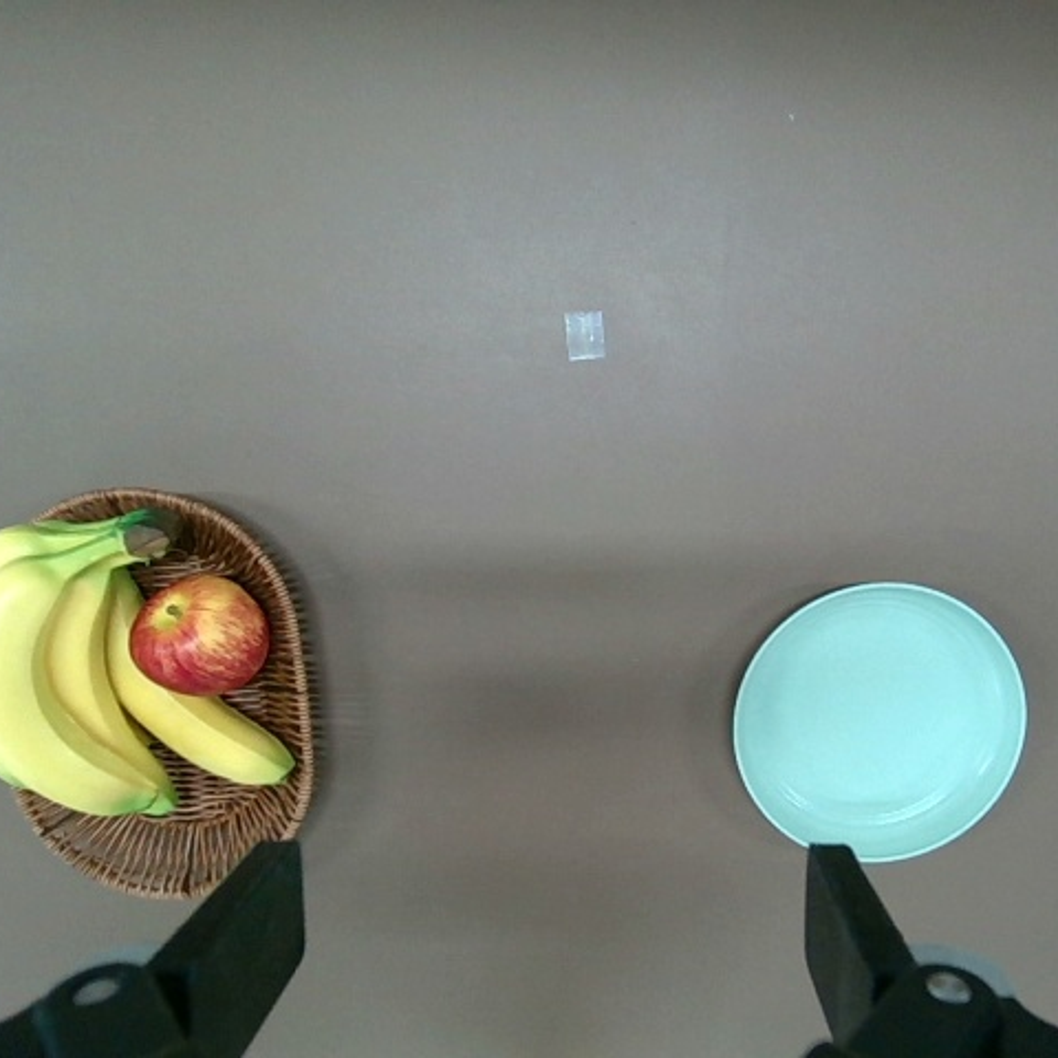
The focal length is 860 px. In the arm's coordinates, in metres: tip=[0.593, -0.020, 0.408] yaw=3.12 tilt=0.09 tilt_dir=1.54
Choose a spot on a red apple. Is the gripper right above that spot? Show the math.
Red apple: at (199, 638)
Spot straight below the gripper: (595, 519)
Error right in the picture: about -0.238 m
Error up in the picture: about -0.054 m
Picture right, in the arm's axes = (cos(yaw), sin(yaw)) = (cos(3.12), sin(3.12)) = (-1.000, 0.022)
Picture up, in the arm's axes = (-sin(yaw), cos(yaw)) = (-0.022, -1.000)
Move = error right * picture right + error up * picture up = -0.238 * (-1.000, 0.022) + (-0.054) * (-0.022, -1.000) = (0.239, 0.049) m
New position = tip + move = (0.593, -0.020) + (0.239, 0.049) = (0.832, 0.029) m
Distance to move = sqrt(0.239^2 + 0.049^2) = 0.244 m
Lined up (within 0.02 m)? 0.244 >= 0.02, so no
